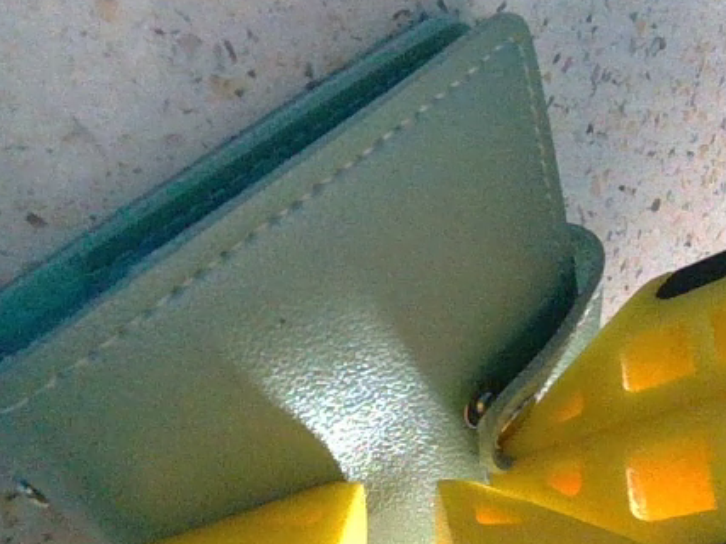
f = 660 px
Operator: Could you estimate how far the card holder located at column 303, row 288 is from the camera? In centimetres, please.
Robot: 7.4
Operator: Report the depth value at the spot at column 41, row 306. In centimetres, please.
Robot: 6.8
Operator: What's the depth to the spot at column 475, row 21? In centimetres, please.
Robot: 9.6
Operator: How far from the camera would you say the spot at column 153, row 315 is? In centimetres, please.
Robot: 6.4
Operator: What is the depth value of the spot at column 233, row 310? In centimetres, please.
Robot: 6.9
Operator: Work out how far the card holder located at column 303, row 288 is from the spot at column 674, row 403. In centimetres, please.
Robot: 5.1
Operator: Let me know the depth of the spot at column 257, row 417. In centimetres, please.
Robot: 7.6
